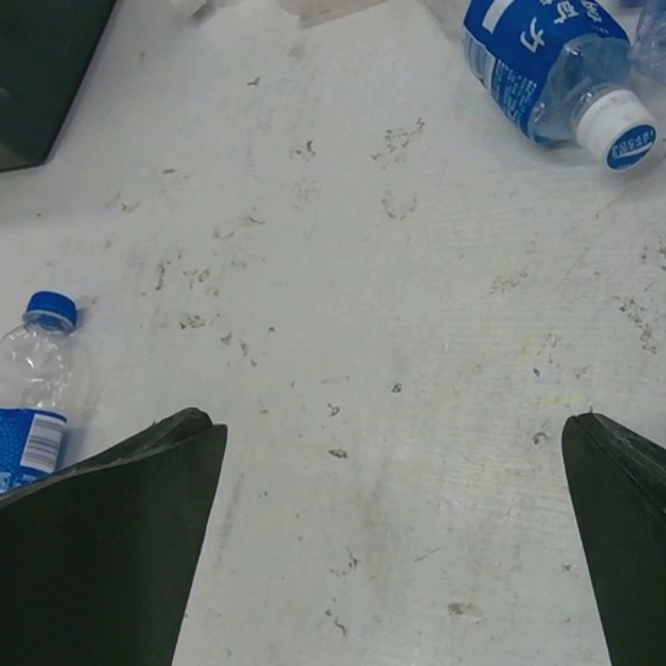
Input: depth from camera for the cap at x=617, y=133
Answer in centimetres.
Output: The depth is 27 centimetres.
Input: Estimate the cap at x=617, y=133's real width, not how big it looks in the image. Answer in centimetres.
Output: Just about 3 centimetres.
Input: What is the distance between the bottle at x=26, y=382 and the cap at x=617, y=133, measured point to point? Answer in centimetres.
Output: My estimate is 37 centimetres.
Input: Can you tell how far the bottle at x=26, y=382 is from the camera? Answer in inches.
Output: It's about 16 inches away.
